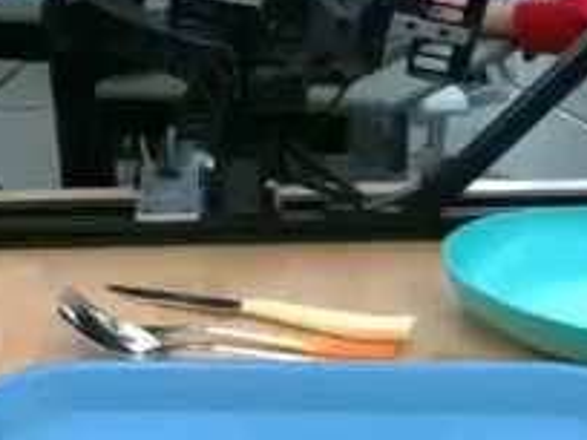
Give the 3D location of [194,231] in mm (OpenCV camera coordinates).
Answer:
(-81, 10, 748)

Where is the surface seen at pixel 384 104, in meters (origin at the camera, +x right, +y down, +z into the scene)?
(0.087, -0.113, 0.991)

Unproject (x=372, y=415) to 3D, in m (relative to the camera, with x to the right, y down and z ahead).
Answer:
(0.039, 0.100, 0.475)

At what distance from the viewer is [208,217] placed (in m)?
0.755

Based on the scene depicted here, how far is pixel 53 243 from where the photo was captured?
744mm

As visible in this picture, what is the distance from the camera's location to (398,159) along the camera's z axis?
103.2 cm

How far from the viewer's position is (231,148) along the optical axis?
0.740m

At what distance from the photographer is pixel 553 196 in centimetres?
82.3

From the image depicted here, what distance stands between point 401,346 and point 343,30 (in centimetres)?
18.6

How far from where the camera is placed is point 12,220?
75.6cm

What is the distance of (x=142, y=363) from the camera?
1.583 ft

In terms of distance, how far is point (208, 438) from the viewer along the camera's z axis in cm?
44.6

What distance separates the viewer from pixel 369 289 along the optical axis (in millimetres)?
663

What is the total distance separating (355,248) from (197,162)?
14.7cm
